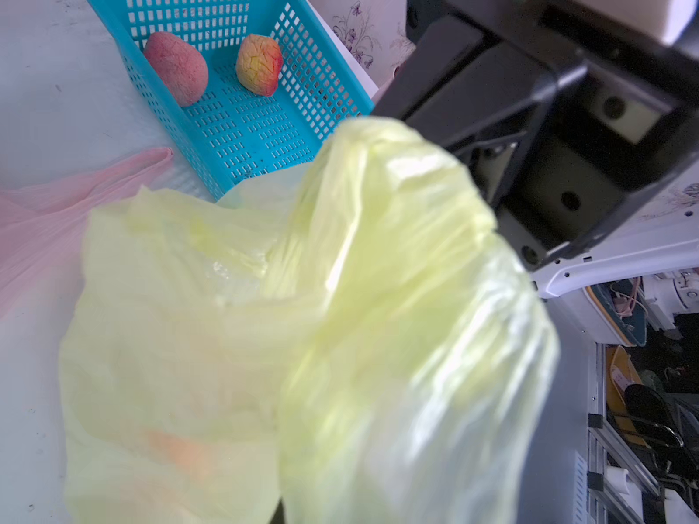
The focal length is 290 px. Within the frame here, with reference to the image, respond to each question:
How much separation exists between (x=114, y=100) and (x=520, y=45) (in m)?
0.41

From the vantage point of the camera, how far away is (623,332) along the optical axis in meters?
0.80

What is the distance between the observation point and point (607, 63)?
0.291 feet

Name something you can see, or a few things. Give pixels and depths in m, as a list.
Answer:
- blue basket [245,122]: 0.407 m
- red fruit [175,68]: 0.310 m

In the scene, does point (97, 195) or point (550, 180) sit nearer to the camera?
point (550, 180)

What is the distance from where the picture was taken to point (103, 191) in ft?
0.94

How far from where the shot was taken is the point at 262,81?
0.40 m

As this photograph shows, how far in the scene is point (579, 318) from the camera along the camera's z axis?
0.82 meters

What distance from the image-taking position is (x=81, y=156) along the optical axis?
28.4 cm

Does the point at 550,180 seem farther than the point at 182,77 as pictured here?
No

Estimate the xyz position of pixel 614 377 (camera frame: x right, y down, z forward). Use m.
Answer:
(1.143, 0.467, 1.387)

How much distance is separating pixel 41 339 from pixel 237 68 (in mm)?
372

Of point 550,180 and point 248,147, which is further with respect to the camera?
point 248,147

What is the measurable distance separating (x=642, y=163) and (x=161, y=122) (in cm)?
42.2

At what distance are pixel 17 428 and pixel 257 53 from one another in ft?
1.46

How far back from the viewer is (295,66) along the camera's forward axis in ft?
1.45

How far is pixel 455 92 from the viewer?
0.09 metres

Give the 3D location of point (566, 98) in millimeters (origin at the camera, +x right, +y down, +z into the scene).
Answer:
(63, -45, 92)
